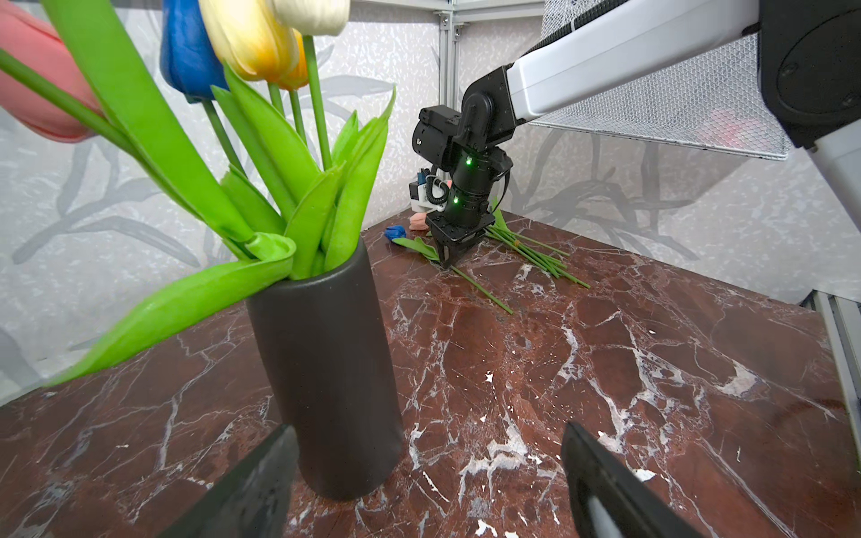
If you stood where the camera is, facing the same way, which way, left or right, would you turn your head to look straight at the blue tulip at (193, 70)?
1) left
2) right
1
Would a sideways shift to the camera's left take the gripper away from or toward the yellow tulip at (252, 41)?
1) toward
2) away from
1
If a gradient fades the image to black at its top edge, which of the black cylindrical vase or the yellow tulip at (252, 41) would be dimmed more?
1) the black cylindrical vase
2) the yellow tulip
2
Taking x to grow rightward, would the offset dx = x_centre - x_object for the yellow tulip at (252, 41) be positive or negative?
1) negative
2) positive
2
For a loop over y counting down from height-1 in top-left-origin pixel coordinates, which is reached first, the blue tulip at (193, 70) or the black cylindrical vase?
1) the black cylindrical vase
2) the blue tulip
1
